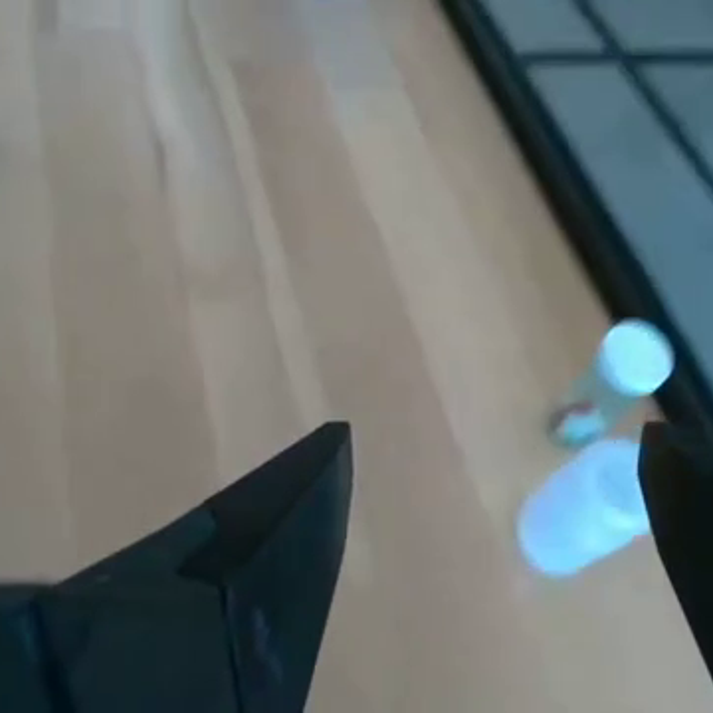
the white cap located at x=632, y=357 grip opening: 2.6 centimeters
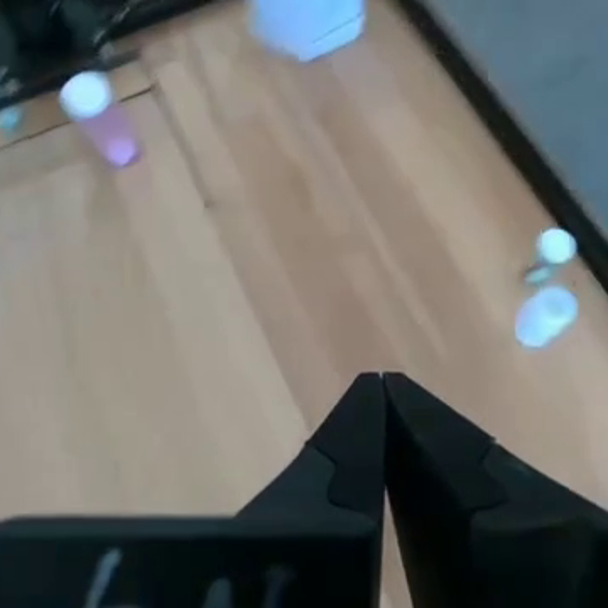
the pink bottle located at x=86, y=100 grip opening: 2.6 centimeters
